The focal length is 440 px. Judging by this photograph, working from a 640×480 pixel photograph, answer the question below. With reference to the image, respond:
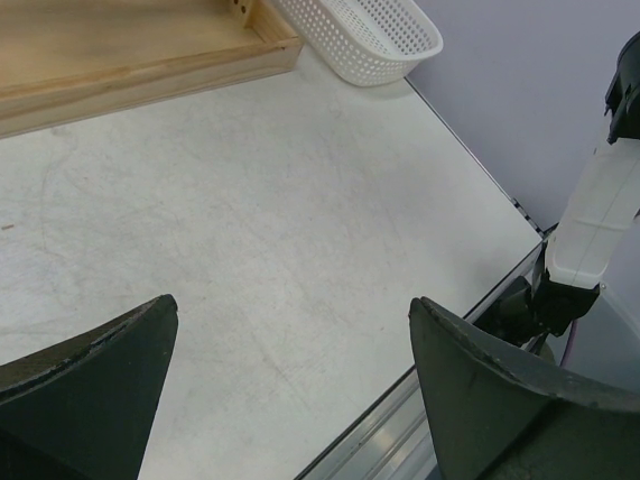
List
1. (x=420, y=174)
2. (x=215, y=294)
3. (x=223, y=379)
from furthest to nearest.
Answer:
1. (x=420, y=174)
2. (x=215, y=294)
3. (x=223, y=379)

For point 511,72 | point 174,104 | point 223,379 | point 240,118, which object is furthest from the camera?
point 511,72

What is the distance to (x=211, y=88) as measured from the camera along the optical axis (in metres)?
0.611

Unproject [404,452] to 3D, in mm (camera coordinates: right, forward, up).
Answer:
(90, 467, -229)

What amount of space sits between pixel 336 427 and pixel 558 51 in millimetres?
684

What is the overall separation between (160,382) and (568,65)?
0.814m

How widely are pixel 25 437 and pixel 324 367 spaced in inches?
16.66

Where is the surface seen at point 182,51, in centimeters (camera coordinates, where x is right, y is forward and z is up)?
(-19.3, 61.8, 26.4)

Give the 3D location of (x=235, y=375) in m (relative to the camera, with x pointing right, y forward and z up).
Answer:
(-0.083, 0.429, -0.133)

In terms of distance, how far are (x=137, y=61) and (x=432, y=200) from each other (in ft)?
1.538

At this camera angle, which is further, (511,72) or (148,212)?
(511,72)

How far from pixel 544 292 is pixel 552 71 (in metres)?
0.427

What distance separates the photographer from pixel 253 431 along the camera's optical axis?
0.409 metres

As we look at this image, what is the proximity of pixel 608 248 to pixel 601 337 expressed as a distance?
348 mm

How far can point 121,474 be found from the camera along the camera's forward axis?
4.10 inches

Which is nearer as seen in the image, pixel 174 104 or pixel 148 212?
pixel 148 212

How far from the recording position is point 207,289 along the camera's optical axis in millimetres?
461

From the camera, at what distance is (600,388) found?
0.246 feet

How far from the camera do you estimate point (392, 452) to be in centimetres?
46.1

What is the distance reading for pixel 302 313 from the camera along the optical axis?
0.497 metres

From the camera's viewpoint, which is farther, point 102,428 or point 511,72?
point 511,72

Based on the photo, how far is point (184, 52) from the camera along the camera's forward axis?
24.36 inches

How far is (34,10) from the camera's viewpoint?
539mm
